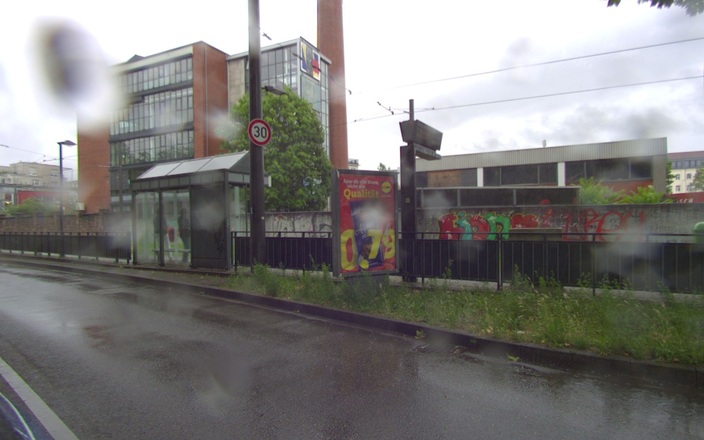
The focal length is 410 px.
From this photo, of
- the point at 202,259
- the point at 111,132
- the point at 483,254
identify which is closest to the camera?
the point at 483,254

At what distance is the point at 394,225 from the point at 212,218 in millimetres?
5436

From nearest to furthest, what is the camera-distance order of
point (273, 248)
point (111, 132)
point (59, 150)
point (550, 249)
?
point (550, 249) → point (273, 248) → point (59, 150) → point (111, 132)

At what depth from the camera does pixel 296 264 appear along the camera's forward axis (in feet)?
30.7

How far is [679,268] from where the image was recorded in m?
6.05

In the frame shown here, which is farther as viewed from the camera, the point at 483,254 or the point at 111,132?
the point at 111,132

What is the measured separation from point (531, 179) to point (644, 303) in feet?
56.3

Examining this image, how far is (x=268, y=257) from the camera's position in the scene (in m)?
9.71

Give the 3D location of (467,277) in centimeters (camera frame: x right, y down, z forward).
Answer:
(210, 102, 745)

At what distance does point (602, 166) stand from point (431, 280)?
69.6 feet

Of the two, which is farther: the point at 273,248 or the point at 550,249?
the point at 273,248

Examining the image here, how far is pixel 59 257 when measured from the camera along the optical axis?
15.7 meters

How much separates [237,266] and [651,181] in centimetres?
1985

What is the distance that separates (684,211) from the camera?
15.2 meters

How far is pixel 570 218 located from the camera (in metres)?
15.8

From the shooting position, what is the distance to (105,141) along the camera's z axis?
143ft

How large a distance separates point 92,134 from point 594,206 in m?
48.5

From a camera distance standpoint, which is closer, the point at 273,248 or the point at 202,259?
the point at 273,248

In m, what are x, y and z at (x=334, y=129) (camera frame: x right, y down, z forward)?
(-0.30, -1.52, 7.07)

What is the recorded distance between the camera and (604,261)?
6422 millimetres

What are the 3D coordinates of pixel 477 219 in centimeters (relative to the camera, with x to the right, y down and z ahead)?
(513, -1, 1679)

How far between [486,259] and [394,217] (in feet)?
5.86

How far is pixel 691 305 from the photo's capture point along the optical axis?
479 cm
